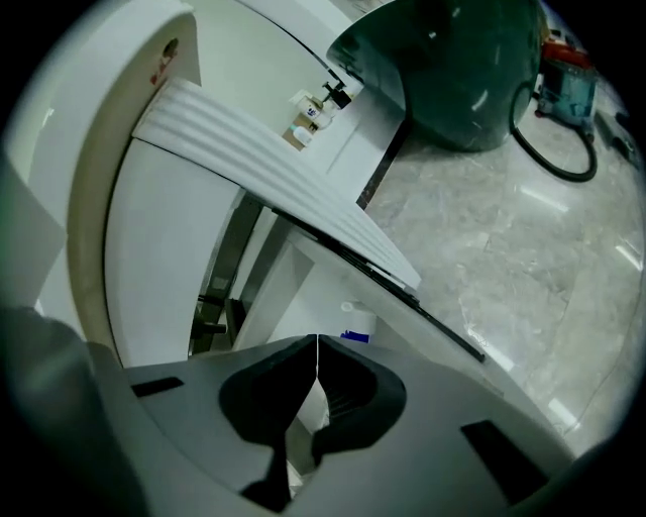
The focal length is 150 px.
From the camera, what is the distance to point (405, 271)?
376 millimetres

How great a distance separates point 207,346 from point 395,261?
0.953 m

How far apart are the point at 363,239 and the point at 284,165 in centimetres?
14.3

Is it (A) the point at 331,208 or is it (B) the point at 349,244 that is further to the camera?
(B) the point at 349,244

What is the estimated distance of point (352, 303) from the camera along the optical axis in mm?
125

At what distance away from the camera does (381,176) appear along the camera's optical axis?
30.93 inches

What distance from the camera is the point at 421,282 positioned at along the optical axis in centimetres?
53.7

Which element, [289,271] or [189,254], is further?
[289,271]

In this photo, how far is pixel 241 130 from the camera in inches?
3.29

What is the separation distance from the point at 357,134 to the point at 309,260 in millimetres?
747

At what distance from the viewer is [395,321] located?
94 millimetres

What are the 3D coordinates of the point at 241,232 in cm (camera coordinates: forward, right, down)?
(52.1, -28.3, -10.6)

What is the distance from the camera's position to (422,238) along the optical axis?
57.4 centimetres

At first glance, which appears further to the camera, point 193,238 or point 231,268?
point 231,268

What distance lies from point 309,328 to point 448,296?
0.545 metres

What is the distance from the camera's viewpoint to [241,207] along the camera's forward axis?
1.570 ft

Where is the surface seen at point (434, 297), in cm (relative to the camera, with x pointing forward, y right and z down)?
(48.7, 43.7, 13.5)
